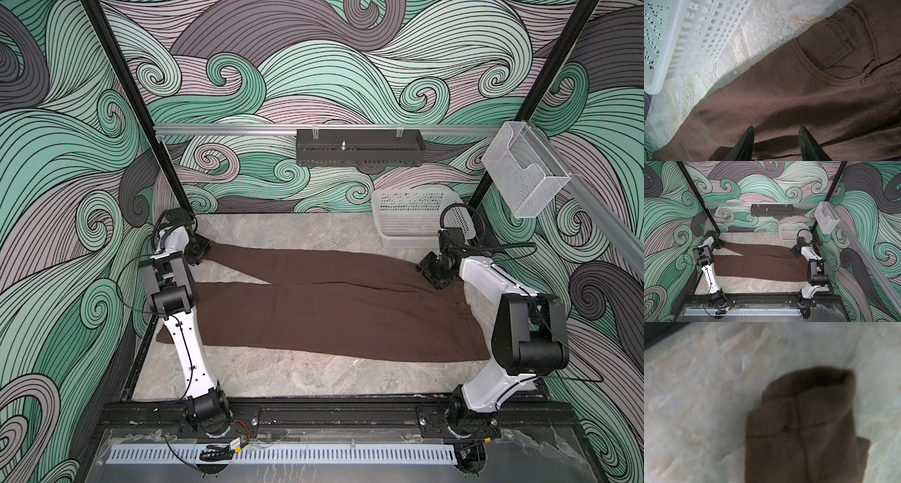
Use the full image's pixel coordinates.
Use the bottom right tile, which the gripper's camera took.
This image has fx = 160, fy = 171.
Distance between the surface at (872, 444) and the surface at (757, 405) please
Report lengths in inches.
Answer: 3.9 in.
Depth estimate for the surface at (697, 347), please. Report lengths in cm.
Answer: 7.6 cm.
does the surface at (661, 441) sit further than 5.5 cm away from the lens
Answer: Yep.
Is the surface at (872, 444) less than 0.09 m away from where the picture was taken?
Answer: Nope.
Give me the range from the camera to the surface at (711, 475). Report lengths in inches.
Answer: 3.3 in.
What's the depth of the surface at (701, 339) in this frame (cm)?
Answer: 7.7 cm.
